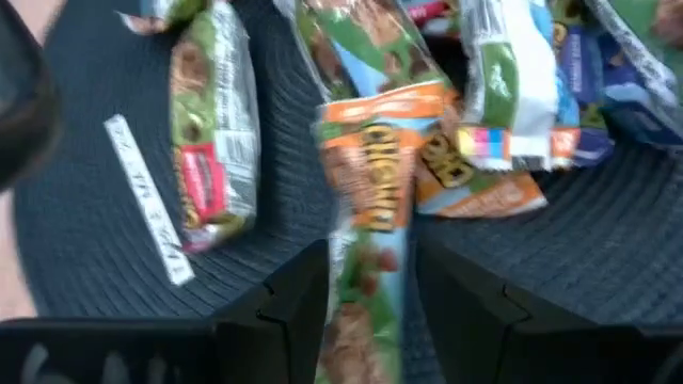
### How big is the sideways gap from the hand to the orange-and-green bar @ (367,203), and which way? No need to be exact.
Left by 3 mm

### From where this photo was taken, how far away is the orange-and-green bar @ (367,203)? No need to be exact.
Roughly 109 mm

